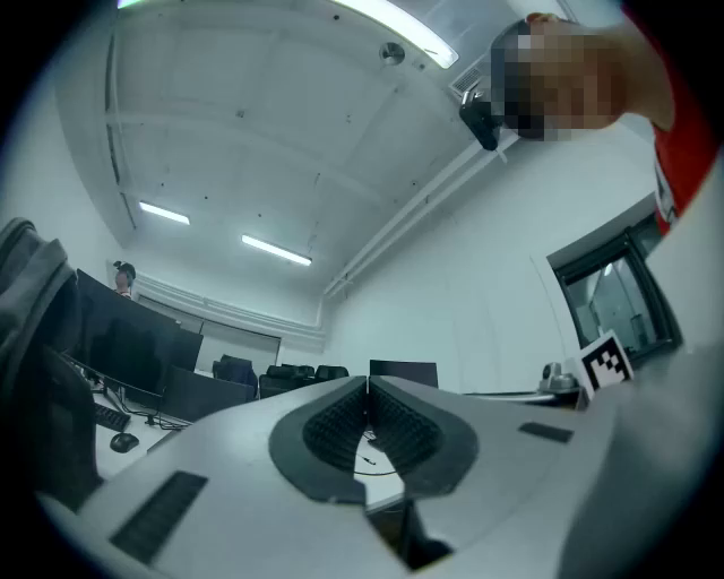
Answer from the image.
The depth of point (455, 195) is 1.87 metres.
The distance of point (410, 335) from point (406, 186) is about 1.97 metres.
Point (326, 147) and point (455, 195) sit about 1.72 metres from each other.
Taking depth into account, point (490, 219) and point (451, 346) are 1.30 metres apart.
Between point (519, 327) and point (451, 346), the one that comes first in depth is point (519, 327).
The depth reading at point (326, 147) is 1.70 metres.
